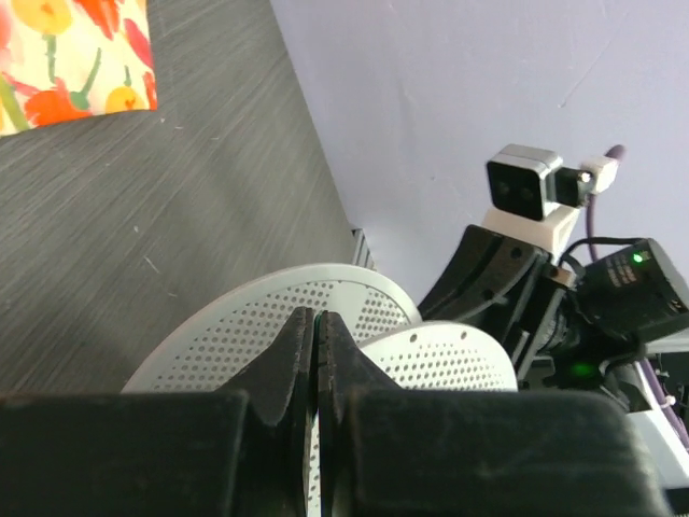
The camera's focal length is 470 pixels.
Seen from the camera, of the point at (x=506, y=53) and the point at (x=179, y=348) the further one is the point at (x=506, y=53).
Measured point to point, the point at (x=599, y=331) and the point at (x=688, y=55) are 39 cm apart.
Along the camera's viewing axis, the point at (x=273, y=183) is 48 cm out.
Measured from the camera, the point at (x=688, y=55) is 54 cm away.
